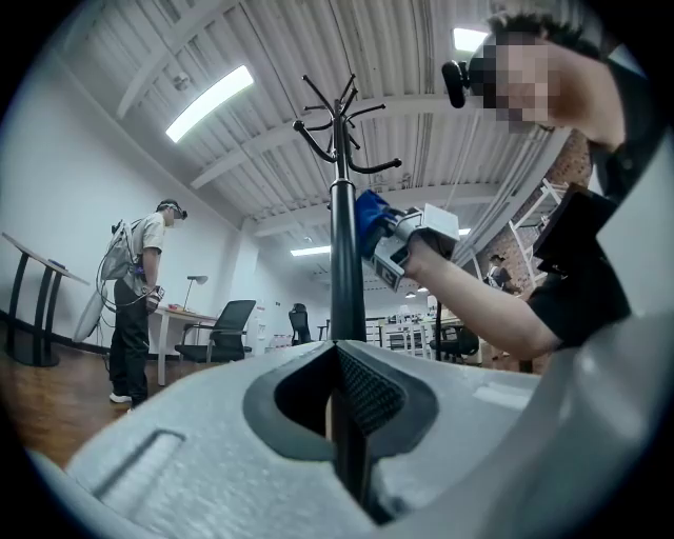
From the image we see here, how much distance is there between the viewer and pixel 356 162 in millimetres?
2240

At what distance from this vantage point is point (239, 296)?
279.5 centimetres

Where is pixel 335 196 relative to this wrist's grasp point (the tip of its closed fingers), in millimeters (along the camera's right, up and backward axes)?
(-11, 181, -176)

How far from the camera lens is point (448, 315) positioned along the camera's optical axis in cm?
216.5

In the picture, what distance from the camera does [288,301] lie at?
480.4 cm

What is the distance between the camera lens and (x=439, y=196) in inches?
97.20

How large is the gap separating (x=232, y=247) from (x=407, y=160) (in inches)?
143.31

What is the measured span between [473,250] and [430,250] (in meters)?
5.367

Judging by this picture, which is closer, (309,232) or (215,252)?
(215,252)

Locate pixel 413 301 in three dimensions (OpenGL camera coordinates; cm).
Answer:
(228.7, -112.4, -442.5)

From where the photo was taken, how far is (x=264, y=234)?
3.360 meters

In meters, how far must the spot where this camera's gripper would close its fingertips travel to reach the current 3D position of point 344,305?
0.093

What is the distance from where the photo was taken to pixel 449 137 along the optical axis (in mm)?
1674

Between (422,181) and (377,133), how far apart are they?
128.7 centimetres

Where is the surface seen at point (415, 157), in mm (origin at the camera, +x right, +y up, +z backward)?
(1241, 1690, -2086)

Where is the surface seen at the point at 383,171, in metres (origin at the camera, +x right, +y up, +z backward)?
(0.784, 1.556, -2.378)

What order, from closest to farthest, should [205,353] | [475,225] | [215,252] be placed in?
[205,353] → [215,252] → [475,225]

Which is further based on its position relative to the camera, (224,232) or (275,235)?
(275,235)

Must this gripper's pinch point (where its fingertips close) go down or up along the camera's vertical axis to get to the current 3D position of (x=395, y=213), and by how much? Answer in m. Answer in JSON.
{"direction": "up", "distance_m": 0.145}

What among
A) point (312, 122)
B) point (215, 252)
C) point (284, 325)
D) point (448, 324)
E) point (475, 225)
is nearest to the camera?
point (312, 122)

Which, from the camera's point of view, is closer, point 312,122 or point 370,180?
point 312,122

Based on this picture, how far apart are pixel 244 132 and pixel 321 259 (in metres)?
3.774

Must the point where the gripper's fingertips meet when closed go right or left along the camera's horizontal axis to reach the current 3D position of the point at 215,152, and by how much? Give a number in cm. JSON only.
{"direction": "left", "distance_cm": 189.6}

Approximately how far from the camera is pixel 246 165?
2138 millimetres

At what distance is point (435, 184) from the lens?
2.555 m

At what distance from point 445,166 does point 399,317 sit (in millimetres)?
2974

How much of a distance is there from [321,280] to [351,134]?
14.317ft
